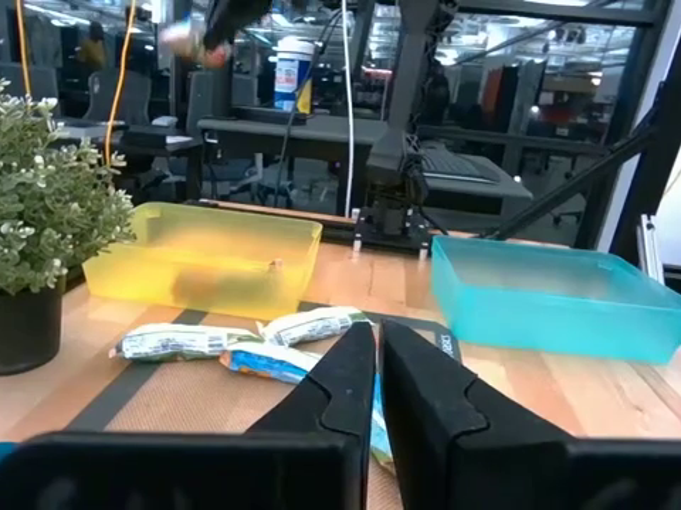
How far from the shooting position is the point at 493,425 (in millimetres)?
59

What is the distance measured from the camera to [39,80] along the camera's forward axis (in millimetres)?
2515

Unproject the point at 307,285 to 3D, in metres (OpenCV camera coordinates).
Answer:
(-0.042, 0.038, 0.573)

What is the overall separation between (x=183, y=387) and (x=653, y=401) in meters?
0.42

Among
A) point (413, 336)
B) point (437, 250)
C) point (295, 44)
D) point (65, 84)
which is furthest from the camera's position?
point (65, 84)

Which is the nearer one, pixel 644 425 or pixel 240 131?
pixel 644 425

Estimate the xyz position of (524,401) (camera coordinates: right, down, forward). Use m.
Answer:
(0.160, 0.128, 0.405)

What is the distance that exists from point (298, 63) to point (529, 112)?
2.44 m

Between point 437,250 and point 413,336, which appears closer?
point 413,336

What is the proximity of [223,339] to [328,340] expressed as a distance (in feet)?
0.36

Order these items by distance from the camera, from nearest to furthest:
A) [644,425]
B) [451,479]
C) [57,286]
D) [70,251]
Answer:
[451,479] → [70,251] → [57,286] → [644,425]

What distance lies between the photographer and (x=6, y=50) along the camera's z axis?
2688 mm

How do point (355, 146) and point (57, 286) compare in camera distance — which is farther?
point (355, 146)

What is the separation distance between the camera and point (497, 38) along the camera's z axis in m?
3.02

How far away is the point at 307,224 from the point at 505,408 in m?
0.59

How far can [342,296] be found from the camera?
1.870 feet

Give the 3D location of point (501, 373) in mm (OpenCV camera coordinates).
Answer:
(153, 113, 443)

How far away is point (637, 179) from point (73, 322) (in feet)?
2.53

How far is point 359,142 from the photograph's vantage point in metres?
1.00

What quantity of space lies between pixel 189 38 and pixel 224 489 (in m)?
0.55

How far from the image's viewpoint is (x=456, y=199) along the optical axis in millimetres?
1045

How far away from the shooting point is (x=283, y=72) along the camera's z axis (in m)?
1.22

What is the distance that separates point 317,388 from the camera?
0.228ft
